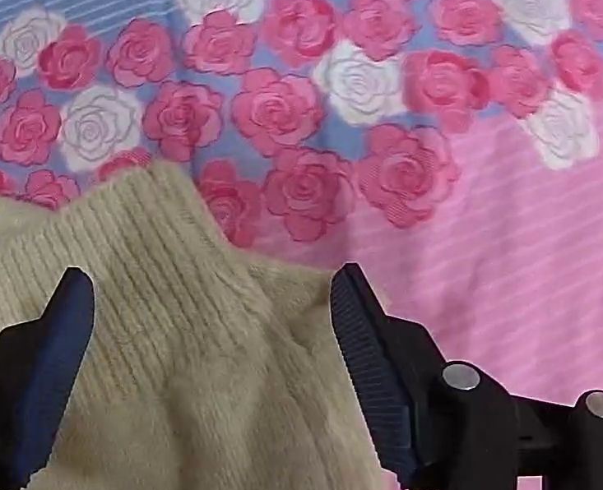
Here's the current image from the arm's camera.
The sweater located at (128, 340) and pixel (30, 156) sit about 93 mm from each other.
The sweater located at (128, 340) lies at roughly 149 mm from the camera.
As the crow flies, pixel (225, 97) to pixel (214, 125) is 13 mm.
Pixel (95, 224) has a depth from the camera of 157 mm.
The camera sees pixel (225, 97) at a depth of 188 mm.
